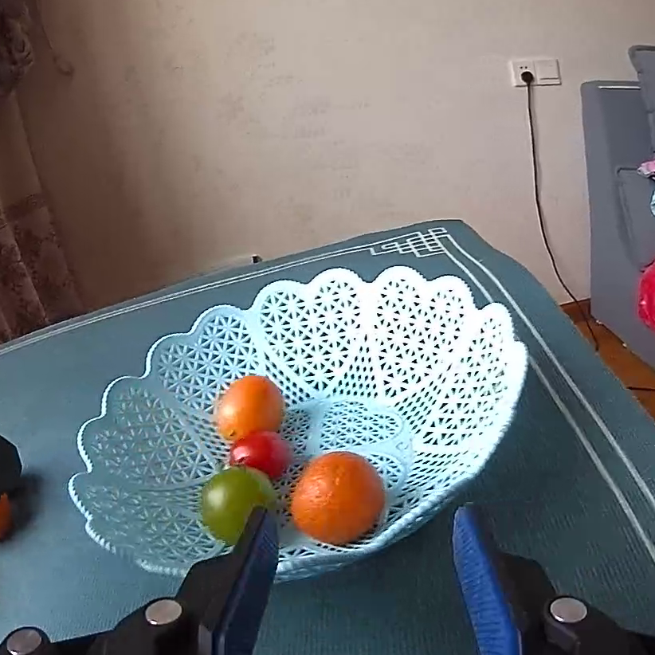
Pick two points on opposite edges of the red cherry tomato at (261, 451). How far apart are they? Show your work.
Actual size ≈ 3.0 cm
Endpoints: (236, 440), (292, 465)
Size in the image = √((292 − 236)² + (465 − 440)²) = 61 px
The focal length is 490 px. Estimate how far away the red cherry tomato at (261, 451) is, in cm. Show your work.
Distance = focal length × actual size ÷ size in the image = 490 × 3.0 ÷ 61 = 24.1 cm
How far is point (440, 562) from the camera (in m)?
0.194
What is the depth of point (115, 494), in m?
0.203
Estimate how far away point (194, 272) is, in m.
1.440
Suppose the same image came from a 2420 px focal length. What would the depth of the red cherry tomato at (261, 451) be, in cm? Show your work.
Distance = focal length × actual size ÷ size in the image = 2420 × 3.0 ÷ 61 = 119.0 cm
